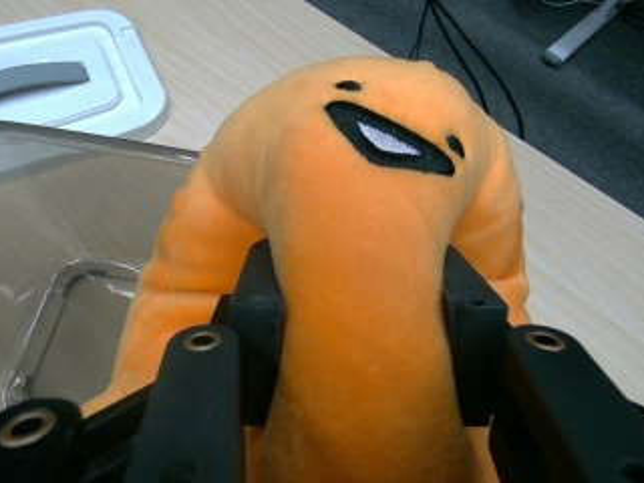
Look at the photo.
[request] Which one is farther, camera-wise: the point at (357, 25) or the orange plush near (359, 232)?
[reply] The point at (357, 25).
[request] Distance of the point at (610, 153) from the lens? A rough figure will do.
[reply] 138 centimetres.
